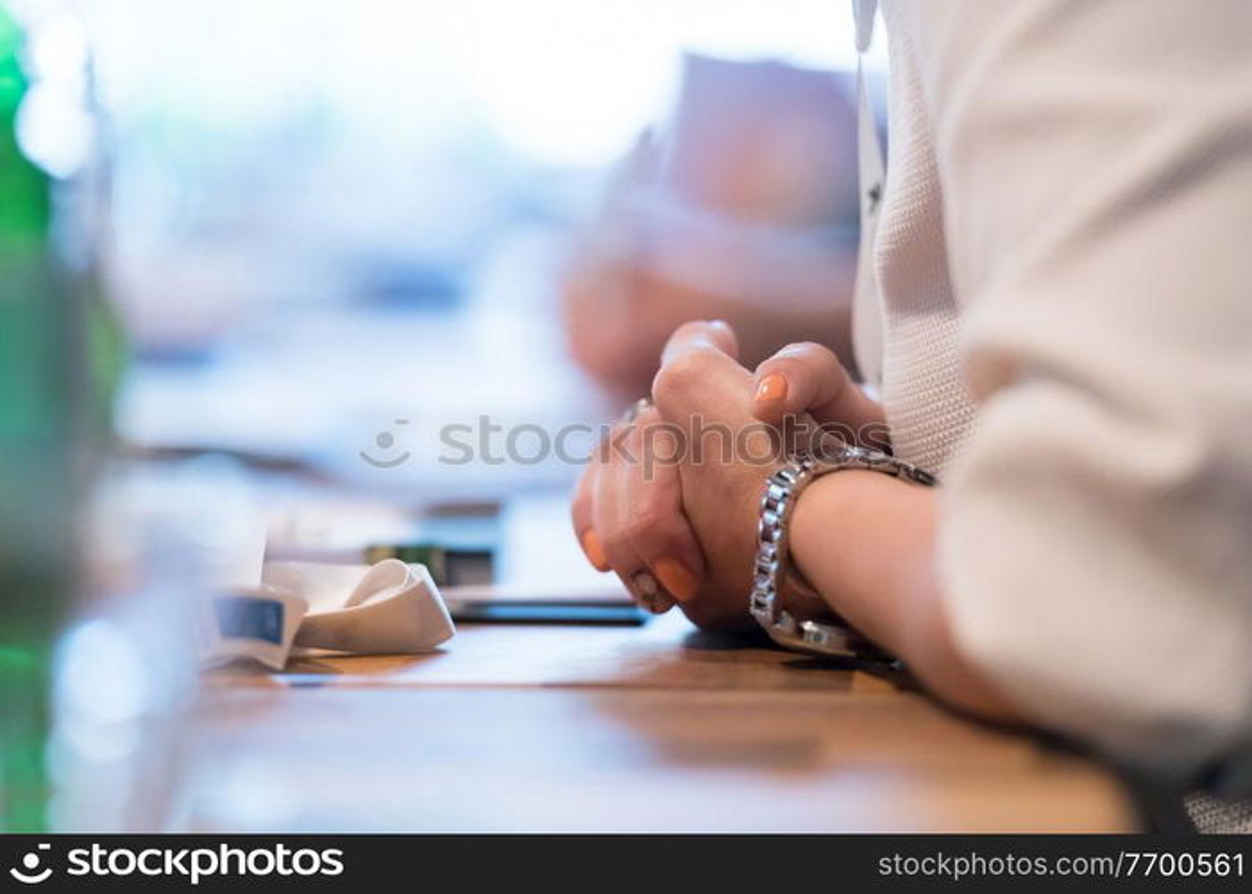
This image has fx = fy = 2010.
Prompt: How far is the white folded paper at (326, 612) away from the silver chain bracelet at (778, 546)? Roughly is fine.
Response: About 7 inches, straight-line.

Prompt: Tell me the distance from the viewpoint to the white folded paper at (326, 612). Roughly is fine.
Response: 28 inches or so.

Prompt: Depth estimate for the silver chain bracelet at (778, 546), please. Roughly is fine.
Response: Its depth is about 26 inches.

